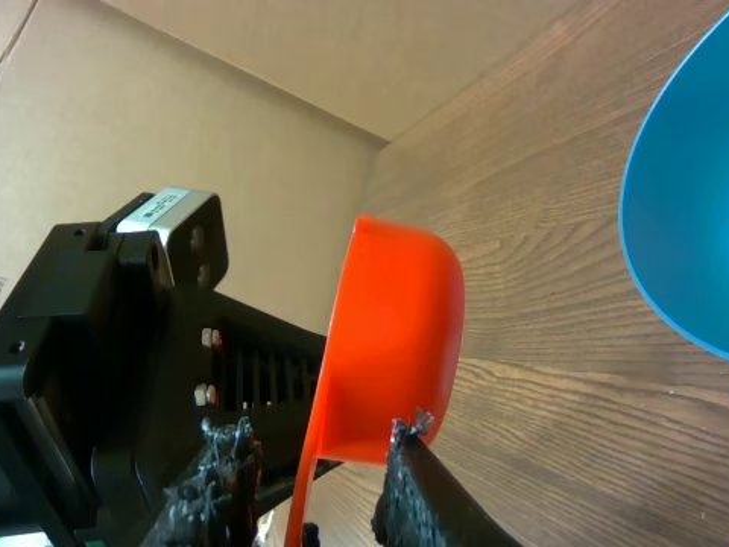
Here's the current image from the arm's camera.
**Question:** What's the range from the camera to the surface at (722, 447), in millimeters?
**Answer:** 268 millimeters from the camera.

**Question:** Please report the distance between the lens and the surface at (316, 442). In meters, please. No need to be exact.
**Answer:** The camera is 0.11 meters from the surface at (316, 442).

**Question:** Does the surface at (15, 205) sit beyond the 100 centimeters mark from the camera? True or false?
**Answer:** False

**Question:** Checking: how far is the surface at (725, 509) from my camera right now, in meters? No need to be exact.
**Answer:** Close to 0.26 meters.

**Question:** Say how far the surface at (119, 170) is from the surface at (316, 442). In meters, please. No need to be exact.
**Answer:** approx 0.76 meters

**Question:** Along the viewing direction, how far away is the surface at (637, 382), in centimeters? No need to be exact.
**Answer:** The depth is 32 centimeters.

